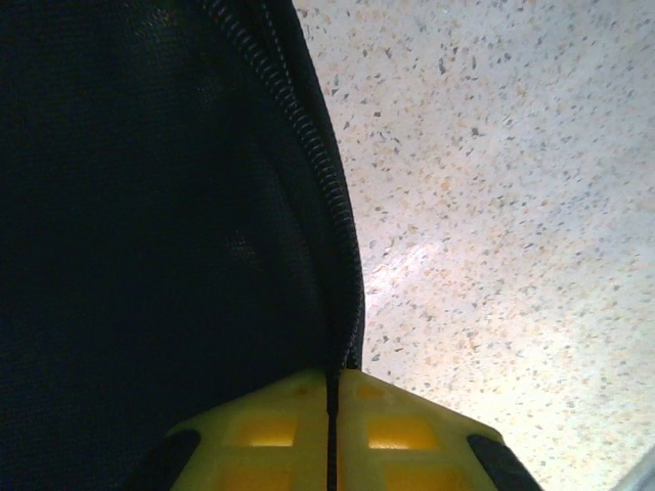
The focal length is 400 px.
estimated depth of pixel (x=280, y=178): 13.3 cm
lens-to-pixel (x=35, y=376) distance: 13.1 cm
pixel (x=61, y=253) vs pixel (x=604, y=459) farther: pixel (x=604, y=459)
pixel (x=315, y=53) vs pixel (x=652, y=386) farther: pixel (x=652, y=386)
